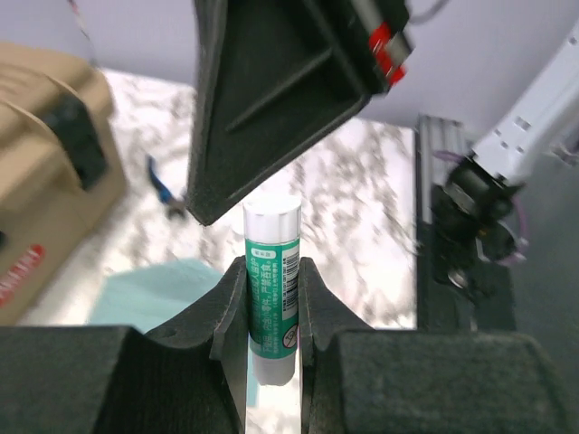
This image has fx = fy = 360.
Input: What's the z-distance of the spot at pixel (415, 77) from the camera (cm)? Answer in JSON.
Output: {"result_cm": 70}
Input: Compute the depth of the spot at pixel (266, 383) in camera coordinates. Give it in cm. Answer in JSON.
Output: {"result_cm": 14}
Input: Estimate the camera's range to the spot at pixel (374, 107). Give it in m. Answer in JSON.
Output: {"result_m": 0.77}
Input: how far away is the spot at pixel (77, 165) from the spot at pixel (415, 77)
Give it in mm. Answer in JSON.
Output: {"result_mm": 615}
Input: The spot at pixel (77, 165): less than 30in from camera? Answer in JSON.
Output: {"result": true}
